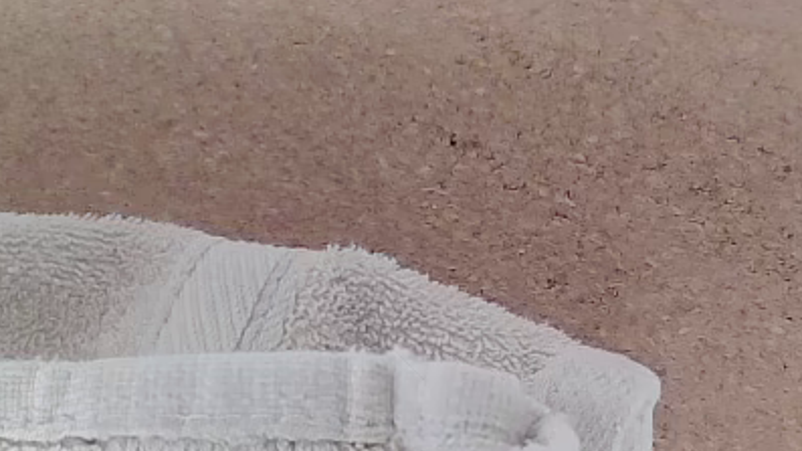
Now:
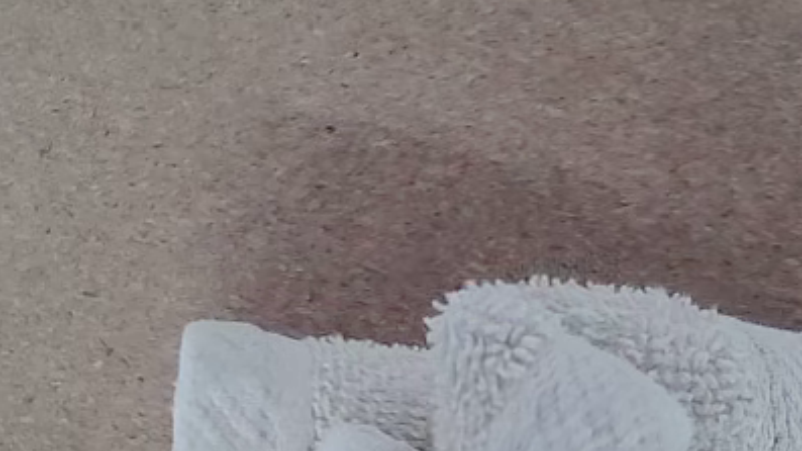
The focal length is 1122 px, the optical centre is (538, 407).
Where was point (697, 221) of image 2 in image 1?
[90, 8]
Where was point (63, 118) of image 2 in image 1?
out of view
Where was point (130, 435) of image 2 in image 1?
out of view
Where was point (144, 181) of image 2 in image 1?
out of view
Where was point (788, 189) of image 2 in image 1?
out of view
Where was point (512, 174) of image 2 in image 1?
out of view
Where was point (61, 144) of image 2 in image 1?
out of view
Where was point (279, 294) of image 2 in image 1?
out of view
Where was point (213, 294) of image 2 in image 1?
out of view
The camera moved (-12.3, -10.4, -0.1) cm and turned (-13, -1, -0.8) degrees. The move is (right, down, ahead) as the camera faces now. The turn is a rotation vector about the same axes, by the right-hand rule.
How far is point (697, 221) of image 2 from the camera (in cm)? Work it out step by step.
Match in image 1: (90, 8)
Lens distortion: too large to triangulate
Depth ≈ 19.3 cm
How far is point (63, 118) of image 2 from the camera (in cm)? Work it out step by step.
Match in image 1: out of view, so can't triangulate
Depth ≈ 18.0 cm
